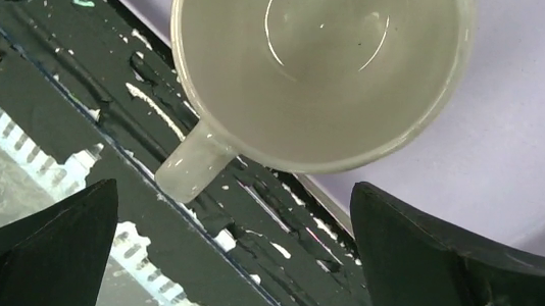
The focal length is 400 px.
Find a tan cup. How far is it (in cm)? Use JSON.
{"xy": [275, 84], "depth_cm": 15.0}
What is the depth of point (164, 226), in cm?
24.7
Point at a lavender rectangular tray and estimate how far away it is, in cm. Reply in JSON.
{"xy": [487, 168], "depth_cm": 18.7}
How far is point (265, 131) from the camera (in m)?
0.128
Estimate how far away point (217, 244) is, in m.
0.243
